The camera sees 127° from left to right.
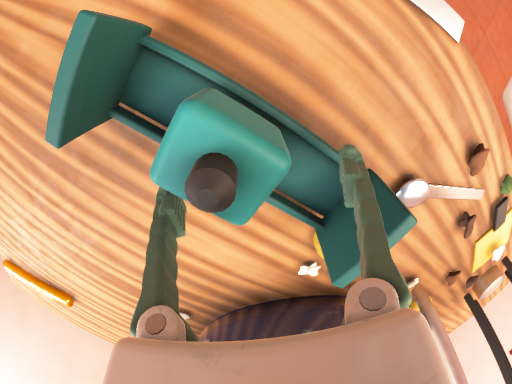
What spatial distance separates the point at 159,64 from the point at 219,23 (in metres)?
0.062

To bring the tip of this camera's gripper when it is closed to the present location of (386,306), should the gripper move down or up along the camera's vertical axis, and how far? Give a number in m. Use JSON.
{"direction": "down", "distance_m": 0.046}

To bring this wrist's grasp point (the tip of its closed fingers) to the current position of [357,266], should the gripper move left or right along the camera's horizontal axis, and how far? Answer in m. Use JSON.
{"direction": "right", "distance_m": 0.081}

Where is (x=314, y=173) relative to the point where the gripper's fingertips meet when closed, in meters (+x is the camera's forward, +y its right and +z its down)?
(0.040, 0.054, -0.008)

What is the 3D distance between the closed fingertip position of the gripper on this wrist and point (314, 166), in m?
0.066

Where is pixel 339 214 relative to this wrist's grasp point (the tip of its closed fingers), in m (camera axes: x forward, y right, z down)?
(0.043, 0.081, 0.032)

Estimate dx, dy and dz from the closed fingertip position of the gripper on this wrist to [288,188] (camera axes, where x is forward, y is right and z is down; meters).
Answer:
(0.048, 0.030, 0.006)

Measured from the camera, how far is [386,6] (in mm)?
144

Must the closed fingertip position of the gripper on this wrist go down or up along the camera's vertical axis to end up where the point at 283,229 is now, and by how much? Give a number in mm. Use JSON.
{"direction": "down", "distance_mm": 55}

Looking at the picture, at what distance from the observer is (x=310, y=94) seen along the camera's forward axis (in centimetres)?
19.5

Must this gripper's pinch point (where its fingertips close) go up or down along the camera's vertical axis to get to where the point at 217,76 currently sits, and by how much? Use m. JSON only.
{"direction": "up", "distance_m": 0.076}

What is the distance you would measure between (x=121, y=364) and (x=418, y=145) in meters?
0.304

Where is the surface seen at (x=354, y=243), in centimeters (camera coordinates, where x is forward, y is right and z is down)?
(18.3, 8.4, 4.4)

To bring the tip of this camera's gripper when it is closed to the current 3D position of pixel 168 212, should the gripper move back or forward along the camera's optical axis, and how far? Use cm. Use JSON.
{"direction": "back", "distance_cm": 3.3}

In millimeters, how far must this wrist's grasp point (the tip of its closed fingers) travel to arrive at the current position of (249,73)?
95

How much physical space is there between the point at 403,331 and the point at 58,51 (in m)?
0.332

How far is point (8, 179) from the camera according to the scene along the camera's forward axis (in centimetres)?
22.7

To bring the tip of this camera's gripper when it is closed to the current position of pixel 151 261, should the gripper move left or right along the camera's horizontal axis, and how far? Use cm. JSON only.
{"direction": "left", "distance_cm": 5.5}

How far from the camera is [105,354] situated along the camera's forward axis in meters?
0.912

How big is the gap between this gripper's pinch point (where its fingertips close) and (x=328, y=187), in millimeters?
86
